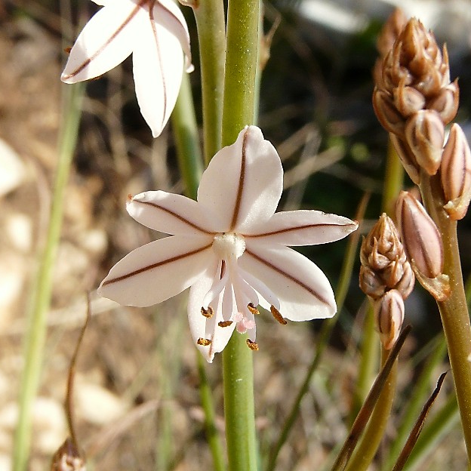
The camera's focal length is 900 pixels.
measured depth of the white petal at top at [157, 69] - 9 centimeters
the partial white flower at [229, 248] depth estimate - 10 centimeters
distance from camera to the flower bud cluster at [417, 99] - 8 centimeters
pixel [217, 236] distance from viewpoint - 10 centimeters
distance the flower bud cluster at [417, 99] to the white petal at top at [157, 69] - 3 centimeters
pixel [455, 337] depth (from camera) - 8 centimeters
